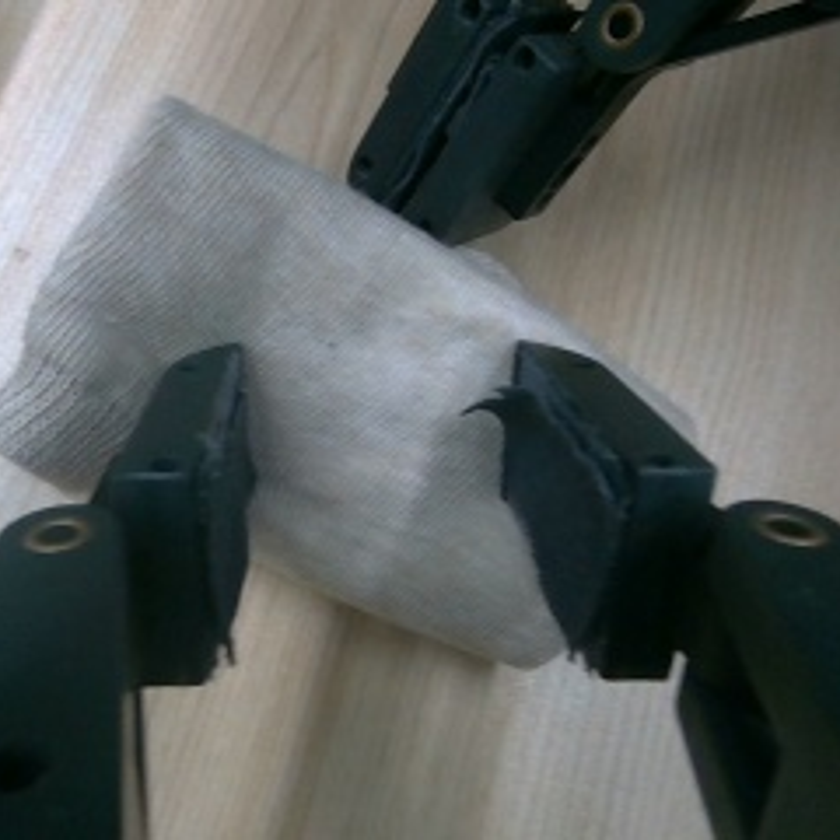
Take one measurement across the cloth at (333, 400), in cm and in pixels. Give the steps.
Physical size ≈ 4.9 cm
Endpoints: (263, 550), (415, 227)
Apparent size = √((415 − 263)² + (550 − 227)²) = 357 px
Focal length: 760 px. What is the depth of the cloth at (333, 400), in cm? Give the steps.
Distance from the camera = focal length × physical size ÷ apparent size = 760 × 4.9 ÷ 357 = 10.4 cm
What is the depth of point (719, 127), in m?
0.145
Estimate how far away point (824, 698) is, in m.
0.053
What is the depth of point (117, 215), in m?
0.099
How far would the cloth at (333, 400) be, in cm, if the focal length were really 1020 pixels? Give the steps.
Distance from the camera = focal length × physical size ÷ apparent size = 1020 × 4.9 ÷ 357 = 14.0 cm
